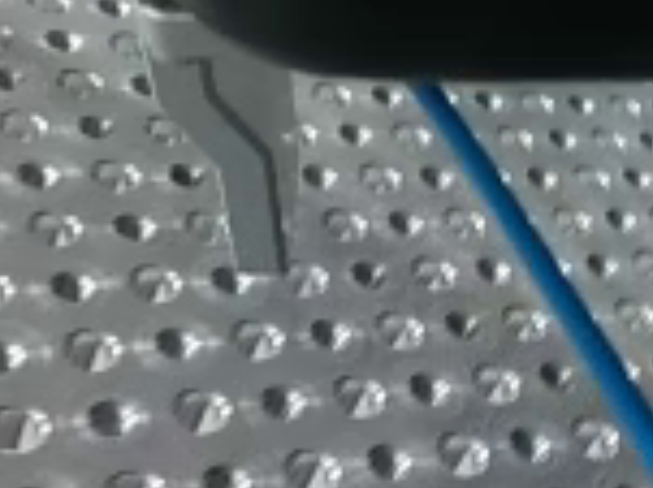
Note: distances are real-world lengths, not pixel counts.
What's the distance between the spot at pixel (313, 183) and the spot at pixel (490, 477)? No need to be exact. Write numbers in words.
Seventy-nine millimetres.
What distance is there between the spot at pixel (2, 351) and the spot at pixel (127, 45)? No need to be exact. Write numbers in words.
Ninety-four millimetres.
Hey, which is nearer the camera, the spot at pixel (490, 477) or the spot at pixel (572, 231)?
The spot at pixel (490, 477).
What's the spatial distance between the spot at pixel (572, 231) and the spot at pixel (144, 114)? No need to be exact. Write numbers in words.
Ninety-four millimetres.
